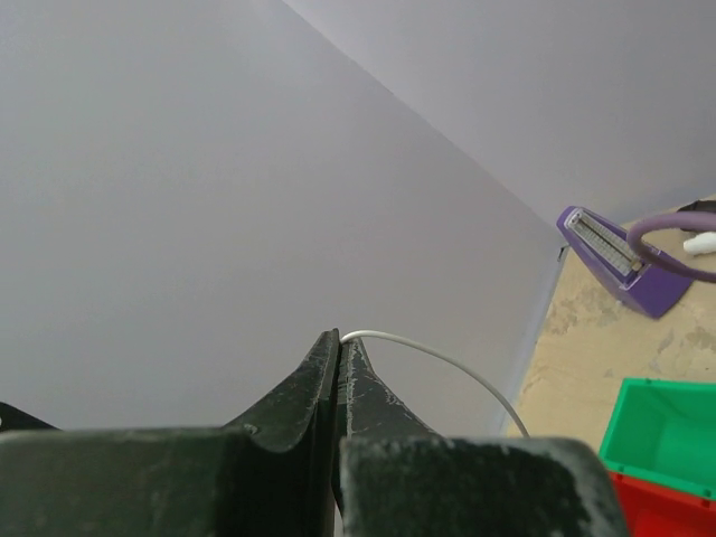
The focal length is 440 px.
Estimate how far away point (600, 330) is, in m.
0.749
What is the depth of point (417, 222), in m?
0.860
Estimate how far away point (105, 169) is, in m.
0.645
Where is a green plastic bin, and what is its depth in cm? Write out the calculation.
Location: (660, 436)
Opposite edges: (657, 482), (664, 382)
Apparent size = sqrt((664 - 657)^2 + (482 - 382)^2) = 100 px
Real size ≈ 11.6 cm
Distance from the camera = focal length * real size / apparent size = 440 * 11.6 / 100 = 51.0 cm
